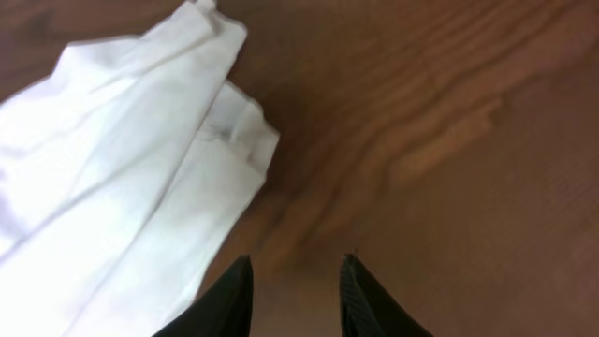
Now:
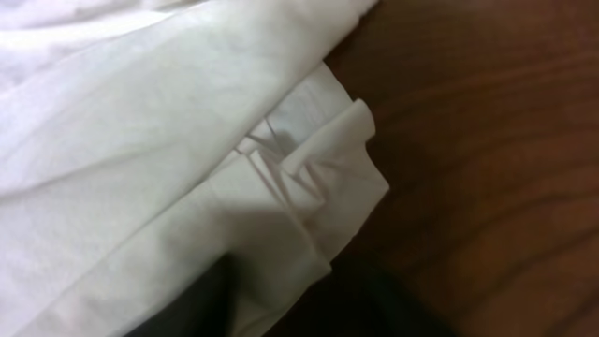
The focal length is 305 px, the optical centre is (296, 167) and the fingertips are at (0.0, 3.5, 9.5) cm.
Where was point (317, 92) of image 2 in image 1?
[228, 97]
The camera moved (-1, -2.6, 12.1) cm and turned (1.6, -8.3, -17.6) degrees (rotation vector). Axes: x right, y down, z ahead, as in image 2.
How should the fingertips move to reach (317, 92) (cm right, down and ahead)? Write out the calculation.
Same point in image 1: (228, 97)
Lens distortion: small, but the point shifts too little to triangulate reliably
Depth by eye: about 12.1 cm
Right of the camera = (x - centre x) * depth / focal length = (317 - 296) * 12.1 / 305 = 0.8 cm
Down from the camera = (y - centre y) * depth / focal length = (92 - 167) * 12.1 / 305 = -3.0 cm
Offset = (right, down, depth) - fingertips = (0.8, -3.0, 12.1) - (0.0, 3.5, 9.5) = (0.8, -6.5, 2.6) cm
Between the fingers? no
